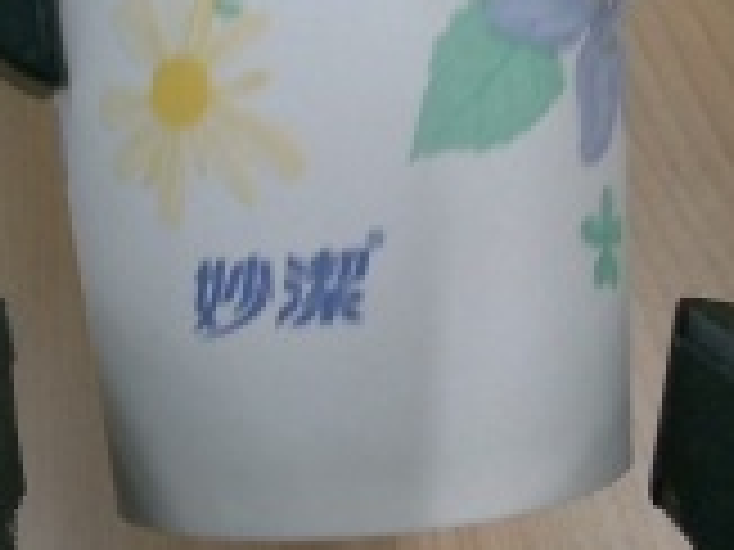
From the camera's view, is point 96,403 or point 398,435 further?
point 96,403

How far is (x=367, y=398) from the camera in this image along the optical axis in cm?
9.9

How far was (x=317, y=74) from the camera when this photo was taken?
9.5cm

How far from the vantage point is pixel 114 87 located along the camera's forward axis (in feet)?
0.328

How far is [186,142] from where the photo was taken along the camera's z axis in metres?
0.097

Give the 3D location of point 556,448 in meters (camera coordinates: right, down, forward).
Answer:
(0.020, 0.018, 0.105)

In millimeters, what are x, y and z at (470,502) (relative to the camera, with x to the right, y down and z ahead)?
(10, 23, 102)

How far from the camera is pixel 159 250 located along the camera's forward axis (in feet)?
0.329

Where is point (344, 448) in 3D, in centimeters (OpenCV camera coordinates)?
(-0.2, 1.8, 9.9)

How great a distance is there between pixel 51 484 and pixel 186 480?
0.383 ft

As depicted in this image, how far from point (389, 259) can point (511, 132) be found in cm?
1.7

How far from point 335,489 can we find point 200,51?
4.6 cm

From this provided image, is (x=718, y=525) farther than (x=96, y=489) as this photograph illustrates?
No

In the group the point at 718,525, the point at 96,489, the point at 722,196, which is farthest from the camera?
the point at 722,196

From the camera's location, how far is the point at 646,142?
251 millimetres

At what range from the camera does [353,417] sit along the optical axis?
0.325 feet

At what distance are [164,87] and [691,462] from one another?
2.44 inches

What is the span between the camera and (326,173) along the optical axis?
9.6 cm

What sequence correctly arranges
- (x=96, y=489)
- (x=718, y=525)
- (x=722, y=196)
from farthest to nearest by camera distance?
(x=722, y=196)
(x=96, y=489)
(x=718, y=525)

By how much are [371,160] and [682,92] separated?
184 mm

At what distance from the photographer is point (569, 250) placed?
103 millimetres

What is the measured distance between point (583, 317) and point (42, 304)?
0.163m

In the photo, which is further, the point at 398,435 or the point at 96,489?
the point at 96,489
